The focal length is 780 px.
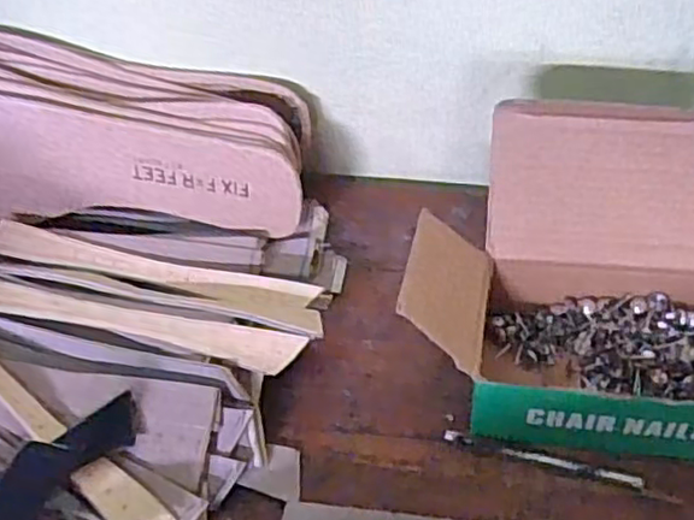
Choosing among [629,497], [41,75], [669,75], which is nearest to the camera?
[629,497]

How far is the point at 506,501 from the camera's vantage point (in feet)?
1.081

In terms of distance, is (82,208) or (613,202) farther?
(82,208)

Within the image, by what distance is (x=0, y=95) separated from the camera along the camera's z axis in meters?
0.418

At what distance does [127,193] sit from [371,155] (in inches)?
5.63

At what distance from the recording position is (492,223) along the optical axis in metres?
0.356

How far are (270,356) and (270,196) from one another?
0.318ft

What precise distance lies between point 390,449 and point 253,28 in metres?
0.231

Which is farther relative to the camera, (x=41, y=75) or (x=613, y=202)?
(x=41, y=75)

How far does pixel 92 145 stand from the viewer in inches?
16.58

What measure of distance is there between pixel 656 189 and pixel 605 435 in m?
0.111

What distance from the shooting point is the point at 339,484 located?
0.339 metres

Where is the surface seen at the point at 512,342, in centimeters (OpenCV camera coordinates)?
(7.9, 4.0, 37.0)

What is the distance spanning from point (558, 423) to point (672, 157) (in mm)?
127

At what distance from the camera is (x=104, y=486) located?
0.325m

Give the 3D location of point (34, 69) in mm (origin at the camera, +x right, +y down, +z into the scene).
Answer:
(-169, -103, 434)

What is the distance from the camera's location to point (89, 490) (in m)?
0.324

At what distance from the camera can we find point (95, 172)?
17.07 inches

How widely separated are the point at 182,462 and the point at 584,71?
27.3 centimetres

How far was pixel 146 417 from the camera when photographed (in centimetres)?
34.7

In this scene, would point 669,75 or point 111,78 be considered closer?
point 669,75

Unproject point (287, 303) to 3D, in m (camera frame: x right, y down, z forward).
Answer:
(-0.029, 0.021, 0.376)

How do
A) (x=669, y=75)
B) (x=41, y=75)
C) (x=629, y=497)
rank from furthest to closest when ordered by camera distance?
(x=41, y=75) → (x=669, y=75) → (x=629, y=497)
